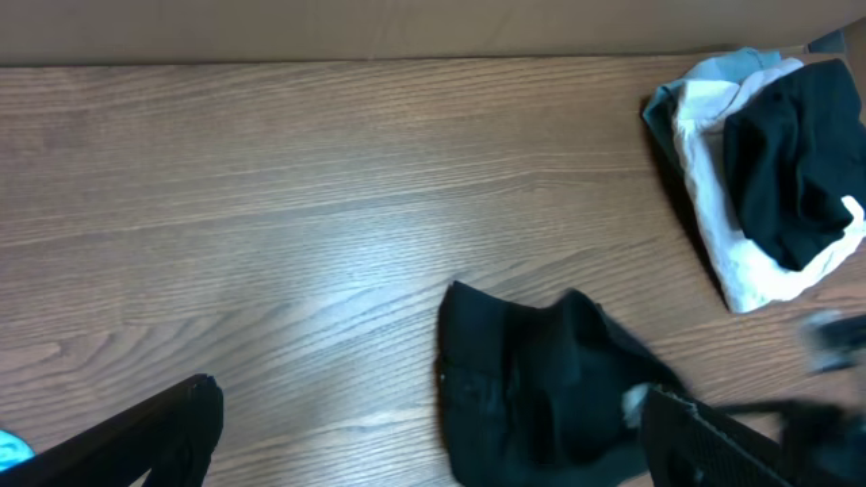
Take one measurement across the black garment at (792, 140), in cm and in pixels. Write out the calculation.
True size ≈ 21.0 cm
Edges: (780, 78), (816, 255)
Size in pixels = √((816 − 780)² + (255 − 78)²) = 181 px
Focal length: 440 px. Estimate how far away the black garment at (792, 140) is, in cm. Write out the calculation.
Distance = focal length × true size / size in pixels = 440 × 21.0 / 181 = 51.0 cm
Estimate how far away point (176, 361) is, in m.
0.387
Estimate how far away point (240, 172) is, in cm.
43.5
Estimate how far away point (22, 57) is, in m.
0.394
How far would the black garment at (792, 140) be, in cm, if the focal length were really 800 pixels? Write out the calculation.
Distance = focal length × true size / size in pixels = 800 × 21.0 / 181 = 92.8 cm
